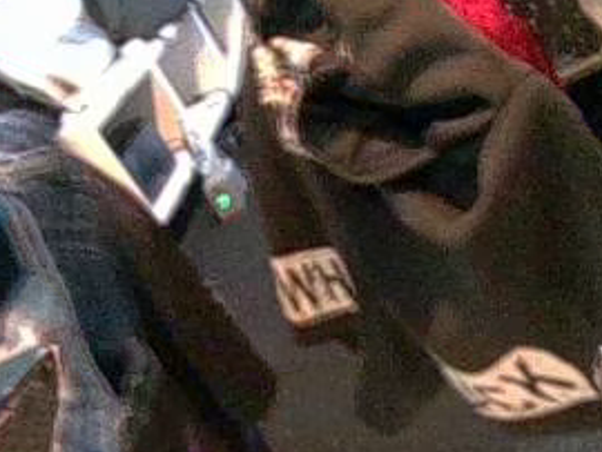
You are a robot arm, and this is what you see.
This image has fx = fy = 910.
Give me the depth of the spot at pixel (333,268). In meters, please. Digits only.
0.550
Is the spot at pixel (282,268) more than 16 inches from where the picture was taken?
yes
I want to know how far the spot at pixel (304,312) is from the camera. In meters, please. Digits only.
0.583
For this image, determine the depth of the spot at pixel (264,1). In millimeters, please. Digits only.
473
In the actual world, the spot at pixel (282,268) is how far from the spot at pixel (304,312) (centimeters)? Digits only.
3.7
